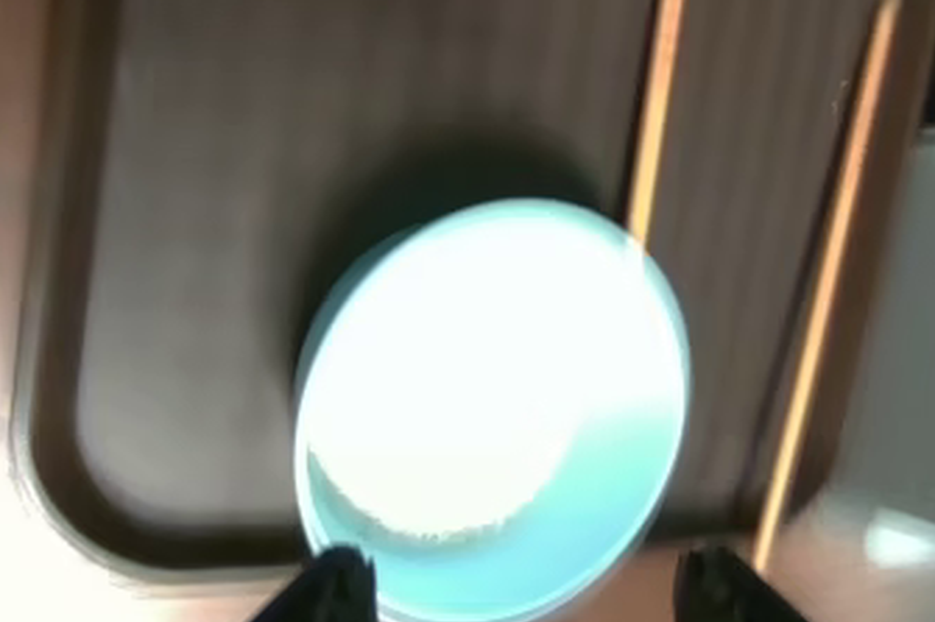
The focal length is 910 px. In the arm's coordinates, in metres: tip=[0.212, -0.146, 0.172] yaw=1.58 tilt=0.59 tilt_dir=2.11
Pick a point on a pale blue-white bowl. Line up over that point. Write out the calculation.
Pale blue-white bowl: at (470, 587)
Where the gripper would land: (188, 292)
Offset right in the picture ~ 0.080 m
Offset up in the picture ~ -0.104 m
Picture right, in the arm's axes = (cos(yaw), sin(yaw)) = (cos(1.58), sin(1.58)) = (-0.009, 1.000)
Picture up, in the arm's axes = (-sin(yaw), cos(yaw)) = (-1.000, -0.009)
Move = offset right * picture right + offset up * picture up = 0.080 * (-0.009, 1.000) + (-0.104) * (-1.000, -0.009) = (0.103, 0.081) m
Goal = tip + move = (0.212, -0.146) + (0.103, 0.081) = (0.315, -0.065) m
Length of the move = sqrt(0.103**2 + 0.081**2) = 0.131 m
Lined up to begin with (within 0.02 m)? 0.131 >= 0.02, so no
